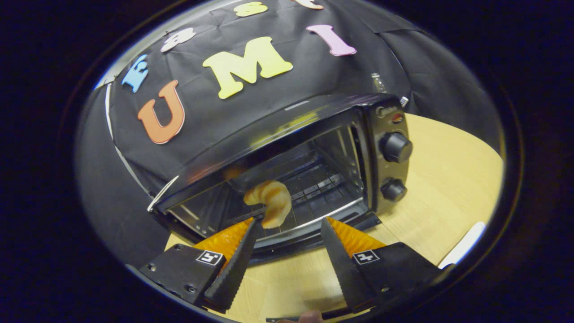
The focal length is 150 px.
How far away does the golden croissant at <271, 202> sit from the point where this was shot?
25 cm

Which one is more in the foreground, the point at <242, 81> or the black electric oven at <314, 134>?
The black electric oven at <314, 134>

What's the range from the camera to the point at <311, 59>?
48 cm

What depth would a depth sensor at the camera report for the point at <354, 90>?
56 cm

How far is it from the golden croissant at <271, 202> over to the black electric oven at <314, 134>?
17 cm

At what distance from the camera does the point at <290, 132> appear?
11 cm

